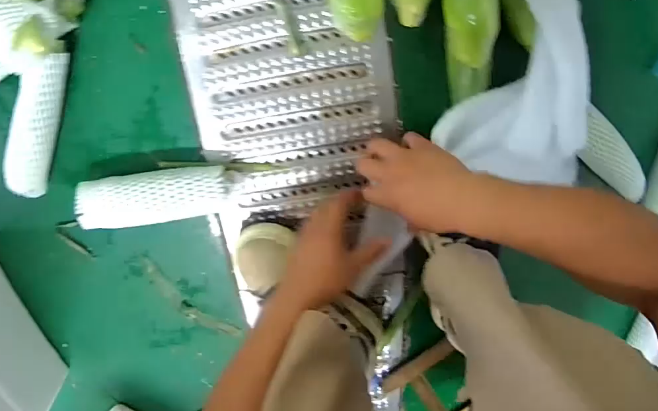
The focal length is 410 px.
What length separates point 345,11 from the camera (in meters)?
0.408

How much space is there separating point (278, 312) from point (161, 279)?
27.9 cm

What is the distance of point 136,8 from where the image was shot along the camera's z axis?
42.6 cm

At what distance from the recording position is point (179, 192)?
0.467m

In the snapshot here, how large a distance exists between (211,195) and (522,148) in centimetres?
37.6

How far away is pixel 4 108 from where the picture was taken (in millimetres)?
448

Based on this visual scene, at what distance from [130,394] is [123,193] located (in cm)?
49.8

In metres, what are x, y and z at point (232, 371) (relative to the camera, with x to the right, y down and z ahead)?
(-0.090, 0.164, 0.368)

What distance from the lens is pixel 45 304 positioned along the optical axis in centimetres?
59.9

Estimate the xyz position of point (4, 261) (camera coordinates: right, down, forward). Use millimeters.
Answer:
(-570, 106, 550)

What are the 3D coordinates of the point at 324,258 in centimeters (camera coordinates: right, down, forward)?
(-0.4, 5.6, 43.1)

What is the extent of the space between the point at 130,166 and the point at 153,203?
8.2cm

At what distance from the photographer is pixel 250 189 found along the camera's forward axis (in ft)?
1.700

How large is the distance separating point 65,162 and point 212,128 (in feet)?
0.788

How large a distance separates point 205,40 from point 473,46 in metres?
0.308

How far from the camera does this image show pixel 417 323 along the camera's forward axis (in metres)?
0.641

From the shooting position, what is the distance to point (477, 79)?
0.442 m

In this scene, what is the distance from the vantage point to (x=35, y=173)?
0.442 m
